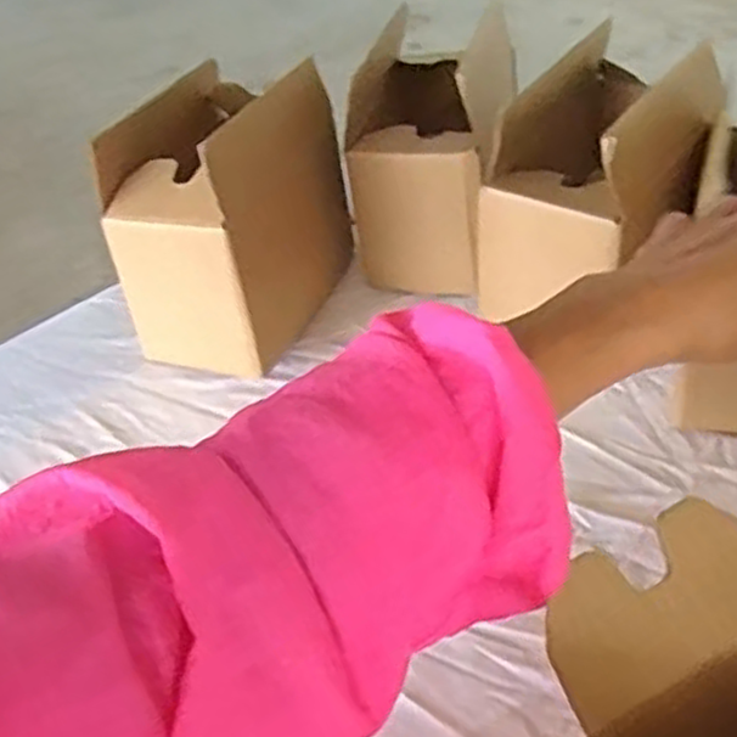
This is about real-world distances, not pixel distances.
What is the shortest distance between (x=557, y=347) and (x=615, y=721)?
0.130 m

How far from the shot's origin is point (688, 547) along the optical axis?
0.316 m

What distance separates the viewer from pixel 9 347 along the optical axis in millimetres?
681

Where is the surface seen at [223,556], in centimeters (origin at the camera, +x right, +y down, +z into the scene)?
(-4.0, 5.2, 24.7)

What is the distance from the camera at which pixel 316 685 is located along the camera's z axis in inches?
10.23

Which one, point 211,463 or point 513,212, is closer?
point 211,463

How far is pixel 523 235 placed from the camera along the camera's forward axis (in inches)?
23.02

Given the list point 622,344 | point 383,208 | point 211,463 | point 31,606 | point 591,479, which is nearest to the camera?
point 31,606

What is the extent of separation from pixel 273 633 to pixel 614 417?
38.2 centimetres

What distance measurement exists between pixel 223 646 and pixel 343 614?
0.042 metres

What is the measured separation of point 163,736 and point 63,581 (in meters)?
0.047

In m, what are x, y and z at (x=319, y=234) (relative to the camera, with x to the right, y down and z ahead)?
(-0.039, -0.106, 0.703)

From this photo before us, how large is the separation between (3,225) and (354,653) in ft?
6.583

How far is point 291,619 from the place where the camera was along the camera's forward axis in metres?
0.254

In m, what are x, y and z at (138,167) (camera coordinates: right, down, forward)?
(-0.156, -0.137, 0.596)

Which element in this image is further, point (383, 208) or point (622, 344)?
point (383, 208)

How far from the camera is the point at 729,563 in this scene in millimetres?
317

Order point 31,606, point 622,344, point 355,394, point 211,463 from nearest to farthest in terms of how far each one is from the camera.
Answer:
point 31,606
point 211,463
point 355,394
point 622,344

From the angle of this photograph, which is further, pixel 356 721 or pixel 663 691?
pixel 663 691

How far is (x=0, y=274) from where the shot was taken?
6.444 ft

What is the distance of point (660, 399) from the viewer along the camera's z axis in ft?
1.922

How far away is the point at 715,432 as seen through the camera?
561 mm

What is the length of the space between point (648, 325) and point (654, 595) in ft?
0.344
